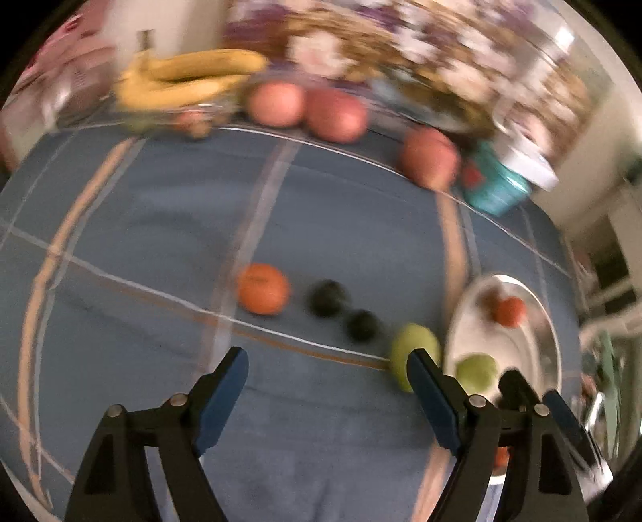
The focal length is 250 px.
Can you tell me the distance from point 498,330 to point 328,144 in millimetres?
300

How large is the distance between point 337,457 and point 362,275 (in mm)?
151

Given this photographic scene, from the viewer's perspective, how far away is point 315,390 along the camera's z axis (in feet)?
0.551

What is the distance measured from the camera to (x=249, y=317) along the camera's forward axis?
176 millimetres

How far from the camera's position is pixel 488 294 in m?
0.227

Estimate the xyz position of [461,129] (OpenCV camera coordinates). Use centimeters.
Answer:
(20.2, -22.6, 27.2)

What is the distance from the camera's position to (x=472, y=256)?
0.252 m

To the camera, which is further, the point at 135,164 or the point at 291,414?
the point at 135,164

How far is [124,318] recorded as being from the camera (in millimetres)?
148

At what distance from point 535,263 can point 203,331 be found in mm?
474

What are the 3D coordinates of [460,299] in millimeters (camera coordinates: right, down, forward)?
(141, 18, 227)

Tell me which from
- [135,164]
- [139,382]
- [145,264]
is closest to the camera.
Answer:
[139,382]

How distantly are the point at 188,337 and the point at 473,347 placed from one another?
26.0cm

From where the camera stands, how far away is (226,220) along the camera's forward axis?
0.654 ft

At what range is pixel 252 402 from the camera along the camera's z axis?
0.506ft

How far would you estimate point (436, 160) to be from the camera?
237 millimetres

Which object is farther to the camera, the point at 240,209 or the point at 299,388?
the point at 240,209
